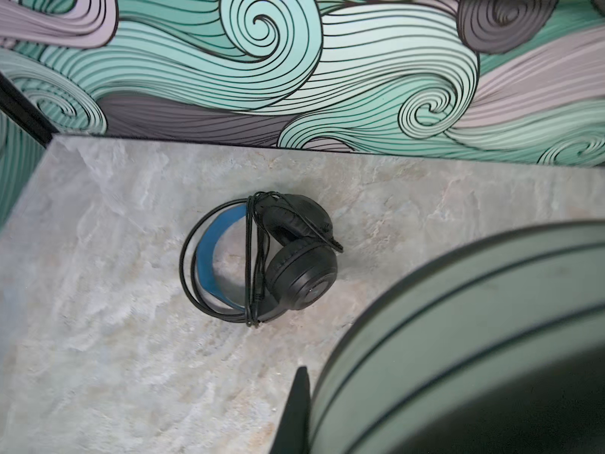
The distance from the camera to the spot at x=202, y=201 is 45.2 cm.
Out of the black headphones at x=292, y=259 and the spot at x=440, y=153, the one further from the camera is the spot at x=440, y=153.
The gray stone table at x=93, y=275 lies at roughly 39.4 cm from the camera.
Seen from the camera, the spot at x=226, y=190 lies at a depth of 46.2 cm.
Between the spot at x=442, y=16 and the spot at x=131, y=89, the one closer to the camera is the spot at x=442, y=16.
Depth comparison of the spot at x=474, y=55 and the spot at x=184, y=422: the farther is the spot at x=474, y=55.
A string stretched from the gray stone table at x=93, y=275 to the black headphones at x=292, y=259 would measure 31.6 cm.
